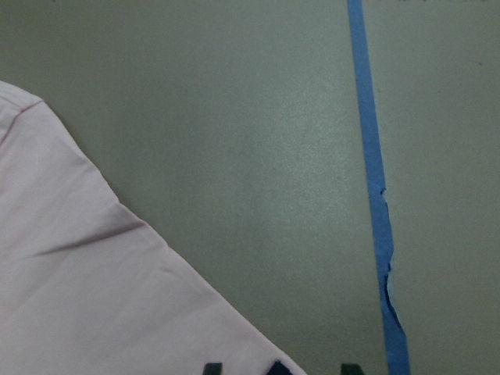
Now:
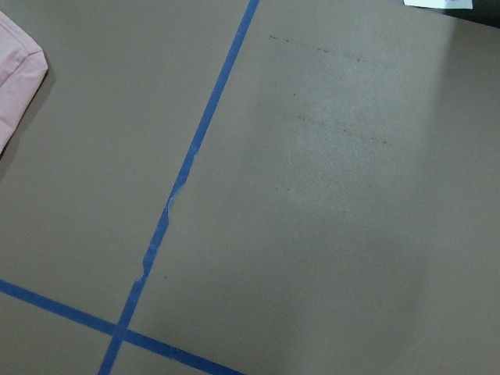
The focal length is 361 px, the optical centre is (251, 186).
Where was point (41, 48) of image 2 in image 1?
[40, 97]
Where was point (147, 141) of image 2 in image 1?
[287, 197]
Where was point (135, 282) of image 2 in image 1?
out of view
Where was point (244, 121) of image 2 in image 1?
[429, 120]
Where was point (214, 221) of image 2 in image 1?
[481, 303]
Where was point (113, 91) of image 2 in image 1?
[191, 132]
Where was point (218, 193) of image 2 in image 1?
[457, 249]
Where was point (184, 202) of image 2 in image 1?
[409, 286]
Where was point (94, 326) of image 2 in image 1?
out of view
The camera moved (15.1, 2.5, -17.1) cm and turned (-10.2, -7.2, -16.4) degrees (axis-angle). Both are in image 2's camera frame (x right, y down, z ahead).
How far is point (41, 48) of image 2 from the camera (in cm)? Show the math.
Same point in image 1: (40, 97)
Lens distortion: small
Without the rotation = (40, 97) rotated by (10.2, 7.2, 16.4) degrees = (126, -19)
Disparity in x = 126 − 41 = 85 px
Pixels from centre = 126 − 251 = -125 px
Depth = (focal length × move right − pixels from centre × move ahead) ÷ disparity = (361 × 15.1 − (-125) × (-17.1)) ÷ 85 = (5451.1 − 2137.5) ÷ 85 = 3313.6 ÷ 85 = 39.0 cm
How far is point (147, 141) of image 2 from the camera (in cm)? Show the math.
Same point in image 1: (287, 197)
Lens distortion: small
Without the rotation = (287, 197) rotated by (10.2, 7.2, 16.4) degrees = (338, 149)
Disparity in x = 338 − 147 = 191 px
Pixels from centre = 338 − 251 = 87 px
Depth = (focal length × move right − pixels from centre × move ahead) ÷ disparity = (361 × 15.1 − 87 × (-17.1)) ÷ 191 = (5451.1 − (-1487.7)) ÷ 191 = 6938.8 ÷ 191 = 36.3 cm
